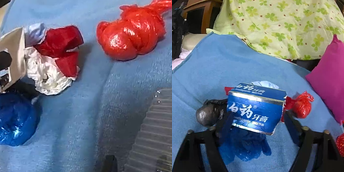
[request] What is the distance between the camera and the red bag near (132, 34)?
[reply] About 7.7 inches.
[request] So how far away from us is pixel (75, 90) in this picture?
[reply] About 9.3 inches.
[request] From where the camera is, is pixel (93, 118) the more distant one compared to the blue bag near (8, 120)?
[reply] No.
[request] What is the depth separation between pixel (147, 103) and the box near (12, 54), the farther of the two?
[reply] About 1.9 inches.
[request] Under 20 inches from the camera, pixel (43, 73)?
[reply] Yes.
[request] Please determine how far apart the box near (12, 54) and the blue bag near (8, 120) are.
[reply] About 2.9 inches.
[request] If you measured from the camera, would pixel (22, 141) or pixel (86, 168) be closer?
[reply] Pixel (86, 168).
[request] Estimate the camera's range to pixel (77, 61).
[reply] About 9.7 inches.
